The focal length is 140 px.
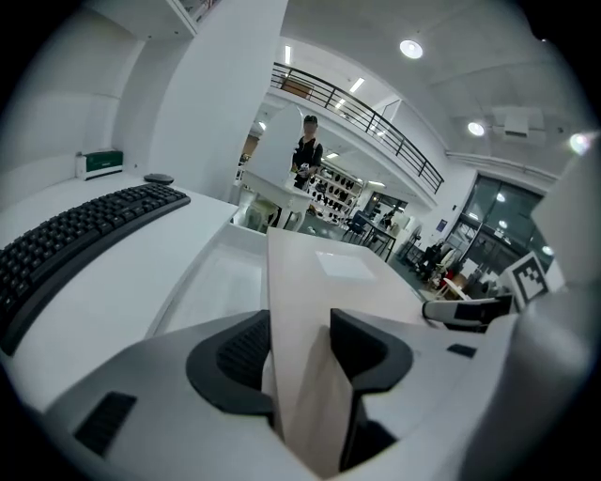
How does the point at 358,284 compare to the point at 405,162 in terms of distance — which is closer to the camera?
the point at 358,284

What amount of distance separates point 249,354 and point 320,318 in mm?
65

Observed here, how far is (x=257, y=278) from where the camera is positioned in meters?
0.382

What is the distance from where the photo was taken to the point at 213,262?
0.352 meters

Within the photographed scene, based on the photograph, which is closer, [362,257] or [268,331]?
[268,331]

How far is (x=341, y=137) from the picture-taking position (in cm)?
325.7

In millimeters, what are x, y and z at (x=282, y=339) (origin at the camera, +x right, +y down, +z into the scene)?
(-13, 77, 96)

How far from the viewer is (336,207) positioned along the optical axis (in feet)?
14.693

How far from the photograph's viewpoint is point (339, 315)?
0.318 ft

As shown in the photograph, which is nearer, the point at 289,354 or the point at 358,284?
the point at 289,354

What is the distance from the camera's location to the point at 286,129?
1.232m

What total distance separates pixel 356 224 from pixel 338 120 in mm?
2876

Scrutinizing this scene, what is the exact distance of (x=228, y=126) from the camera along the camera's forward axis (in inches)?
41.59

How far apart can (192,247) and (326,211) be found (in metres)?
4.542

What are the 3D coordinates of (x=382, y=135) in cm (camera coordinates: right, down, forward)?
(253.3, -320.1, 337.2)

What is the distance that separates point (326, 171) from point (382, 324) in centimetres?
457.6

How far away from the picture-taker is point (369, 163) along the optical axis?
3.947 m

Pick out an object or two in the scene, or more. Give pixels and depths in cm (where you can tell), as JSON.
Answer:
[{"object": "file box", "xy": [309, 309], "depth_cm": 11.8}, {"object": "drawer", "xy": [217, 281]}]
